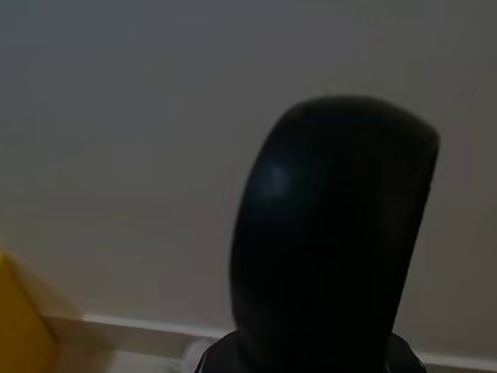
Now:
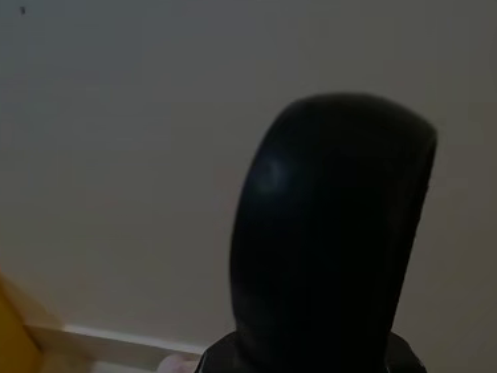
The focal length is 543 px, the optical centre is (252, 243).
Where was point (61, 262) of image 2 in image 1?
[85, 248]
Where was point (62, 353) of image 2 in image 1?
[80, 344]
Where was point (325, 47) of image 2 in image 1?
[391, 14]
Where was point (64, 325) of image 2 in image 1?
[82, 315]
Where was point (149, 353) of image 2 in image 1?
[173, 340]
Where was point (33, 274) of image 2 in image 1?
[54, 262]
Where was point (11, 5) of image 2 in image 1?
out of view
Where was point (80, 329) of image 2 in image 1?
[100, 318]
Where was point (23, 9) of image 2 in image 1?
out of view
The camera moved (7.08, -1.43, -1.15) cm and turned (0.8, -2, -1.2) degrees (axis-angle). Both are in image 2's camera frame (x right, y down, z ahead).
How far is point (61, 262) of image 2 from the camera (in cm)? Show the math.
Match in image 1: (85, 248)
Lens distortion: small
Corrected for the turn = (85, 248) rotated by (-0.8, 2, 1.2) degrees = (105, 252)
Shift in x = 105 - 61 = 44 px
Pixels from centre = 105 - 252 = -147 px
Depth = (focal length * move right - pixels from centre * move ahead) / shift = (543 * 7.08 - (-147) * (-1.15)) / 44 = (3844.44 - 169.05) / 44 = 3675.39 / 44 = 83.5 cm
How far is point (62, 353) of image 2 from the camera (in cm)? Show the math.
Match in image 1: (80, 344)
Lens distortion: small
Corrected for the turn = (80, 344) rotated by (-0.8, 2, 1.2) degrees = (98, 347)
Shift in x = 98 - 62 = 36 px
Pixels from centre = 98 - 252 = -154 px
Depth = (focal length * move right - pixels from centre * move ahead) / shift = (543 * 7.08 - (-154) * (-1.15)) / 36 = (3844.44 - 177.1) / 36 = 3667.34 / 36 = 101.9 cm
